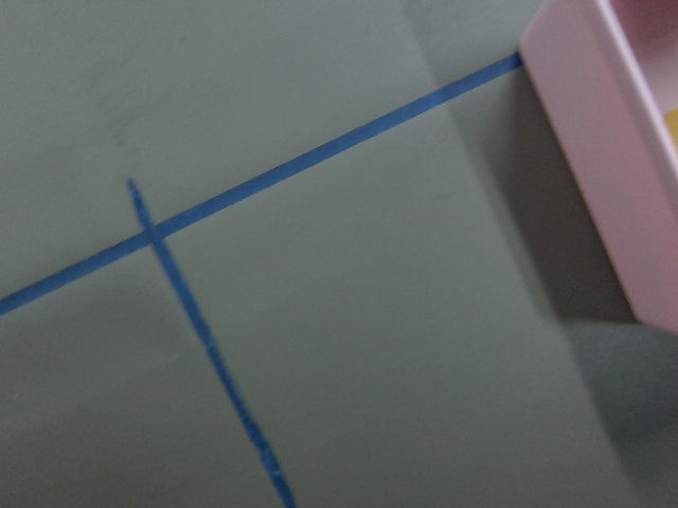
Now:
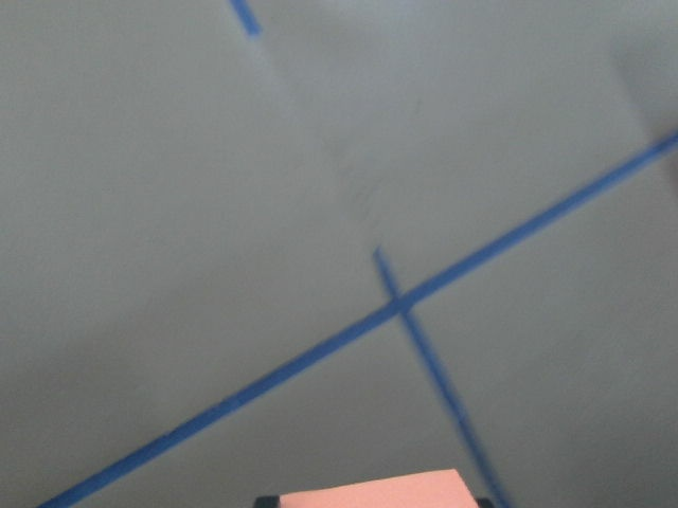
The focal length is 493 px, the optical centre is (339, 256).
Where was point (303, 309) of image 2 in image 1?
[54, 233]
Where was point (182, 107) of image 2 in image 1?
out of view
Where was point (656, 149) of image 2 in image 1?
[442, 90]
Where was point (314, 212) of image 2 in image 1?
[71, 137]
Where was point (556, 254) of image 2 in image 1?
[319, 194]
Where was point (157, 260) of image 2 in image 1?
out of view
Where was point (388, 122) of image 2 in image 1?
[153, 48]
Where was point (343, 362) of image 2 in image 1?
[91, 286]
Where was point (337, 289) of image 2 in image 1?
[89, 215]
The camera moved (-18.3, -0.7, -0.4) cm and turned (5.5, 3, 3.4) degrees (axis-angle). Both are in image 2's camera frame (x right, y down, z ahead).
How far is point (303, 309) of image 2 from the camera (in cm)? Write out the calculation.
Match in image 1: (54, 233)
Lens distortion: small
Without the rotation = (54, 233) rotated by (-5.5, -3, -3.4) degrees = (18, 299)
Parallax in x = 18 - 303 = -285 px
Pixels from centre = 18 - 339 = -321 px
Depth = (focal length × move right - pixels from centre × move ahead) / parallax = (493 × (-18.3) - (-321) × (-0.4)) / (-285) = (-9021.9 - 128.4) / (-285) = -9150.3 / (-285) = 32.1 cm
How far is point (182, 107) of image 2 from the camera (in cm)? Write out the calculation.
Match in image 1: out of view, so can't triangulate
Depth ≈ 32.7 cm
